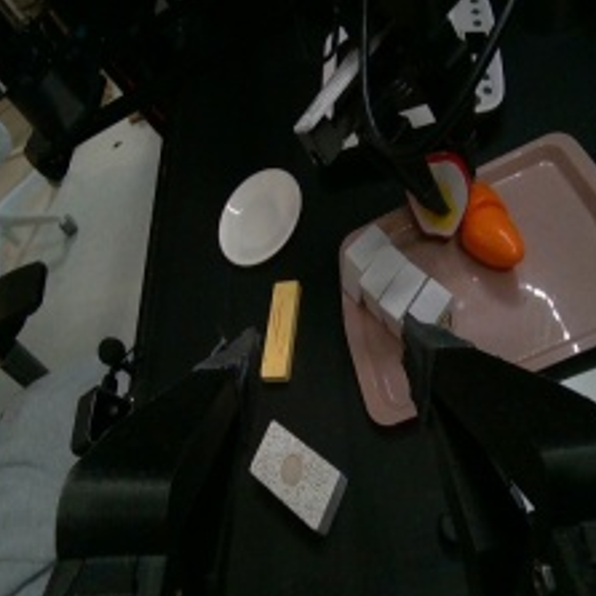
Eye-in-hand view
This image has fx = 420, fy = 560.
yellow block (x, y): x=279, y=327
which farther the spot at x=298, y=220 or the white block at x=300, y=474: the spot at x=298, y=220
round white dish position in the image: x=255, y=217
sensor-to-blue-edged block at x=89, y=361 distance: not found
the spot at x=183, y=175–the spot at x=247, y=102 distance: 0.126 m
